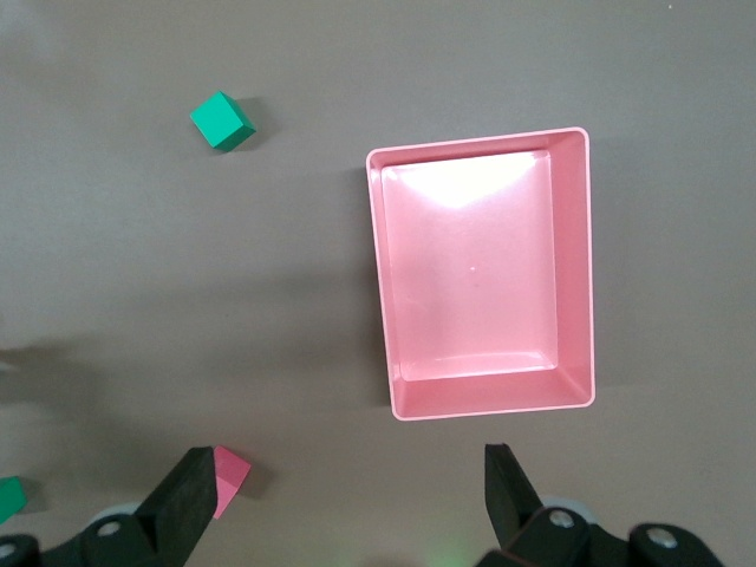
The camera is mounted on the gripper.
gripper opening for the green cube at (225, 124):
5.5 centimetres
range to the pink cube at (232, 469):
66.1 centimetres
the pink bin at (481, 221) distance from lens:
60.4 centimetres
